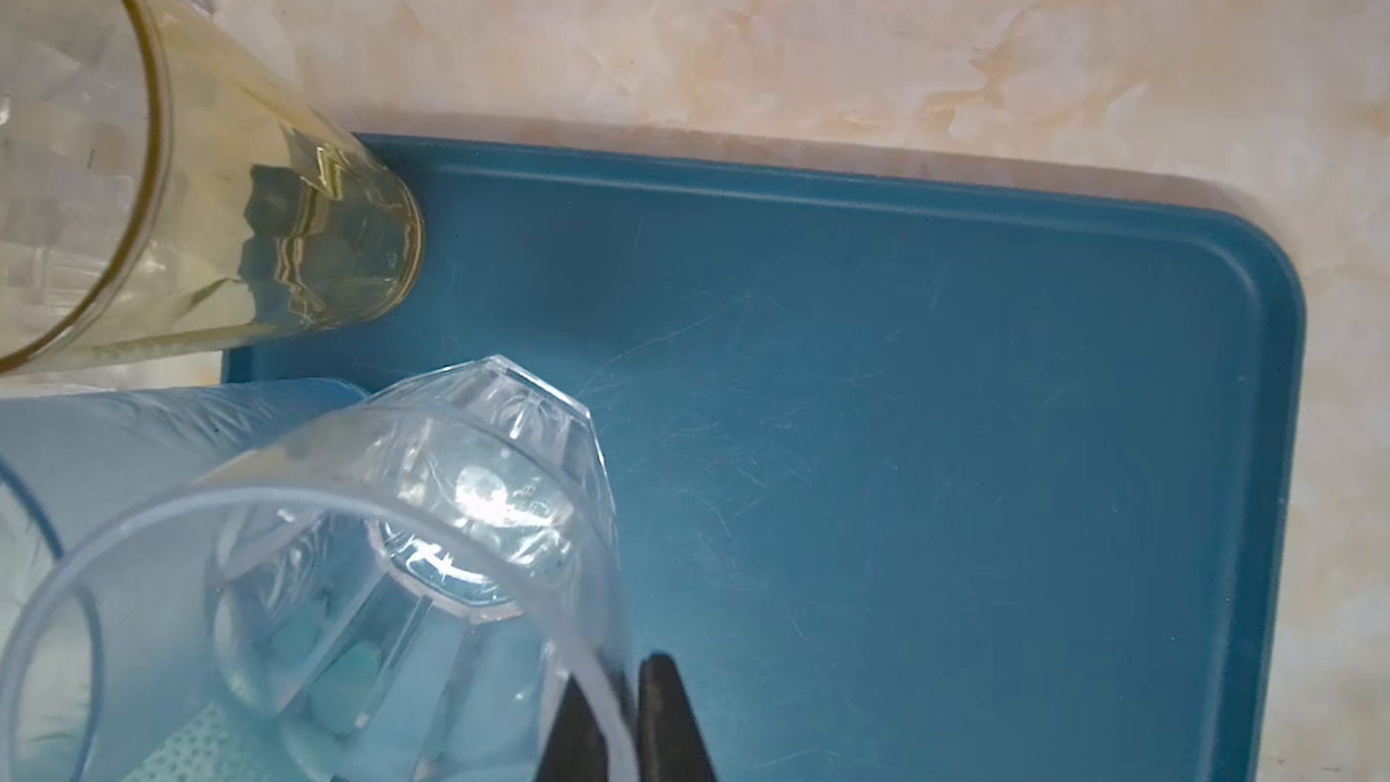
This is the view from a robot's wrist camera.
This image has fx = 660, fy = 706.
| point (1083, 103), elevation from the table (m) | 0.00 |
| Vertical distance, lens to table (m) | 0.25 |
